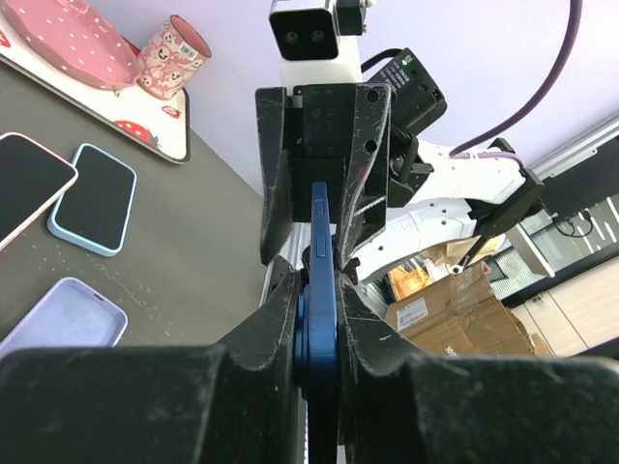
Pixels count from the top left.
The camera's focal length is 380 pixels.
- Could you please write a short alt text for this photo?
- A robot's wrist camera looks past its gripper at a dark tabletop with various items, with another robot arm beyond.
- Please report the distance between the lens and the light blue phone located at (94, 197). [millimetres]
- 430 millimeters
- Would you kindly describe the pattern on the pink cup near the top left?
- Small repeated cartoon-like figures
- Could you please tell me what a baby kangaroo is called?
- A joey
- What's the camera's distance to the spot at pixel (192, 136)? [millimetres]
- 711 millimeters
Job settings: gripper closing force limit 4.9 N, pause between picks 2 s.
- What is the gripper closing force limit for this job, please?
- The gripper closing force limit is 4.9 N.
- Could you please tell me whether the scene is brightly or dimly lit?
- The scene is fairly brightly lit, with darker areas on the black gripper parts.
